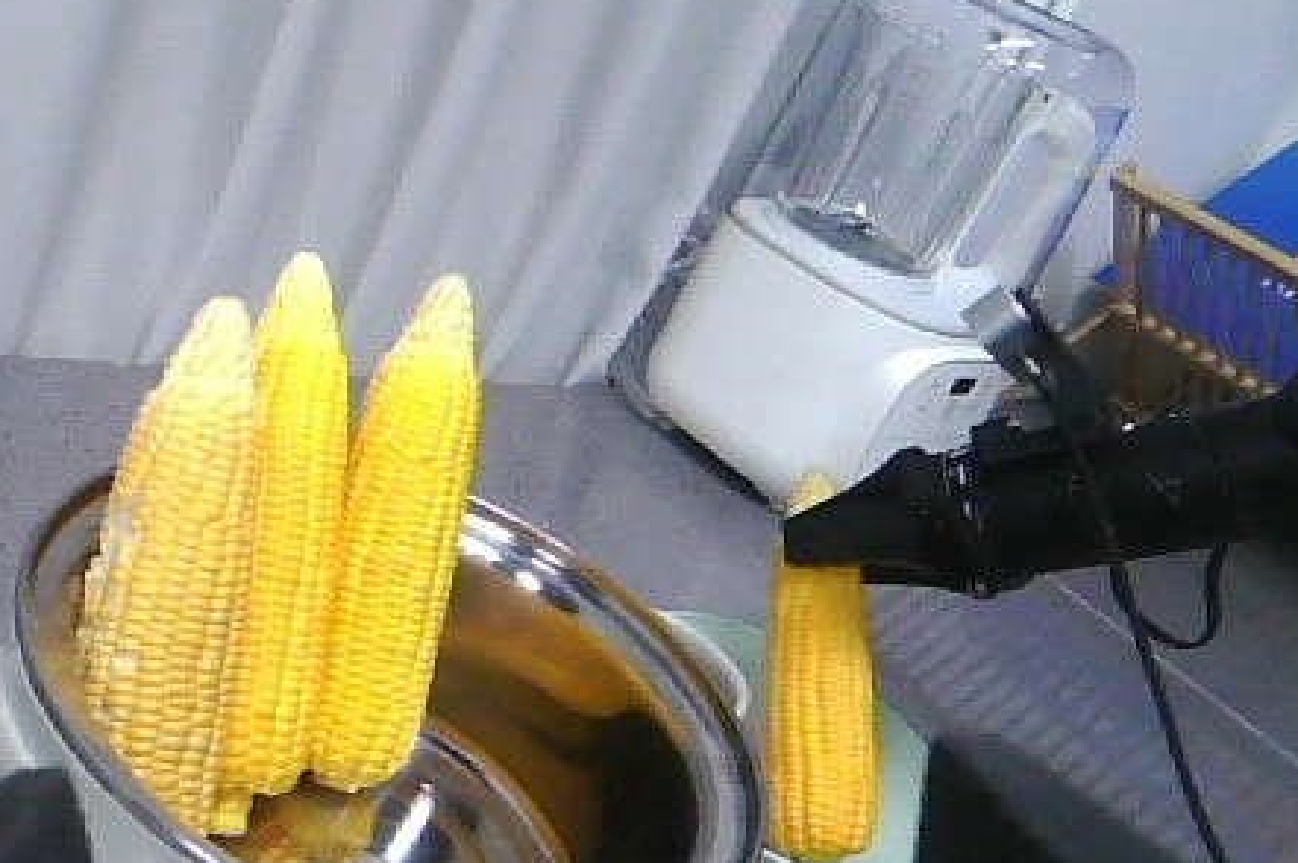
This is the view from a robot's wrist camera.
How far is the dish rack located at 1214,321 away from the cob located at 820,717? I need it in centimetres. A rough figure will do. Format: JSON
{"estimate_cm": 87}
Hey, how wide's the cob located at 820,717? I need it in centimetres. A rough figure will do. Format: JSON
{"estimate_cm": 5}
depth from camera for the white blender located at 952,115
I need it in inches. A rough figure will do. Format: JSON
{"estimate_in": 39}
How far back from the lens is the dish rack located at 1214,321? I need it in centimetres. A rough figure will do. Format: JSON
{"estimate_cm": 132}
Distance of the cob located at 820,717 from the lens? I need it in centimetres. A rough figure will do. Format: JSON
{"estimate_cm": 66}
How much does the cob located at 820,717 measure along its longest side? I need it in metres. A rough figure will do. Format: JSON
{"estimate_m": 0.13}
